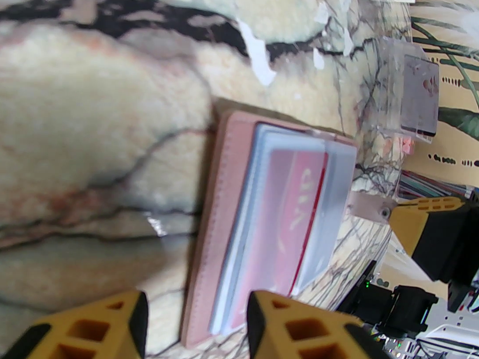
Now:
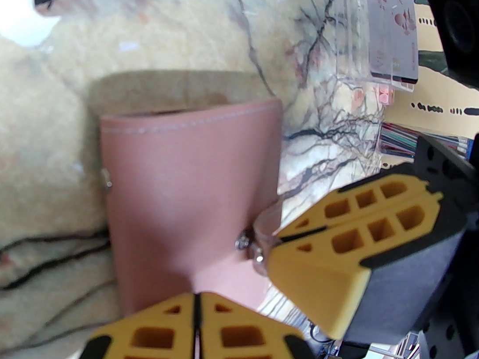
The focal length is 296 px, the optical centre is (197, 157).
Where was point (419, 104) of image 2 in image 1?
[435, 155]
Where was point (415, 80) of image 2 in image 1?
[434, 134]
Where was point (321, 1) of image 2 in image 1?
[374, 70]
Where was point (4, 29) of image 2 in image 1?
[256, 71]
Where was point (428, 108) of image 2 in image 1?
[442, 159]
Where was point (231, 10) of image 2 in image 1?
[334, 79]
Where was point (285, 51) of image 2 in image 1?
[353, 107]
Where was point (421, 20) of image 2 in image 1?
[444, 79]
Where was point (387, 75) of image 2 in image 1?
[413, 129]
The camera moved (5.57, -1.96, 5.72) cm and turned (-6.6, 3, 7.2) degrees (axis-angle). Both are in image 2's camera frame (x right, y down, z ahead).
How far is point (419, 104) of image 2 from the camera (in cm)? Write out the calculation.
Same point in image 1: (435, 155)
Lens distortion: too large to triangulate
Estimated depth ≈ 48.2 cm
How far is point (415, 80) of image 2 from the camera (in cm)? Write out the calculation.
Same point in image 1: (434, 134)
Lens distortion: too large to triangulate
Estimated depth ≈ 20.9 cm
